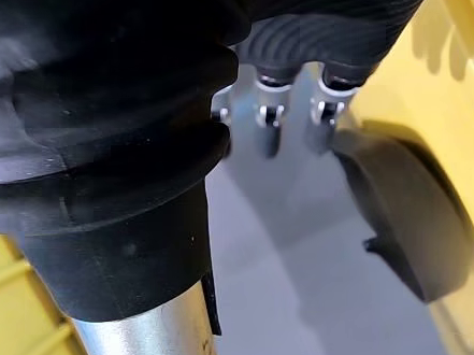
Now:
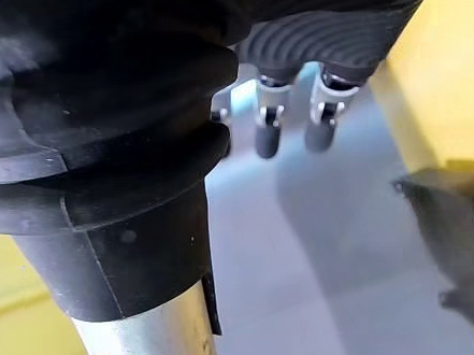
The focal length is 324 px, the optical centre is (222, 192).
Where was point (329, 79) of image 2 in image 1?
on the gripper
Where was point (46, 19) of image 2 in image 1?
on the gripper
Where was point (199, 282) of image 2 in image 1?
on the gripper
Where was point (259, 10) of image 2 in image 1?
on the gripper
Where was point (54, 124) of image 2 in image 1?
on the gripper
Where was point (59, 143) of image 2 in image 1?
on the gripper
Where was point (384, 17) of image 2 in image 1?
on the gripper
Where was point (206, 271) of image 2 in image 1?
on the gripper
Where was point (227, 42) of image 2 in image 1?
on the gripper
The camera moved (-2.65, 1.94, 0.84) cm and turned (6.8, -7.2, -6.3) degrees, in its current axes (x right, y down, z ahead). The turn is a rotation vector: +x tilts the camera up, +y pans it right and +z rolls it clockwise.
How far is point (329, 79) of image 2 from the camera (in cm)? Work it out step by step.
Match in image 1: it moves with the camera, so can't triangulate
Estimated depth ~ 11.8 cm
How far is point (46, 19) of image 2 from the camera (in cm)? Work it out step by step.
Match in image 1: it moves with the camera, so can't triangulate
Estimated depth ~ 4.2 cm
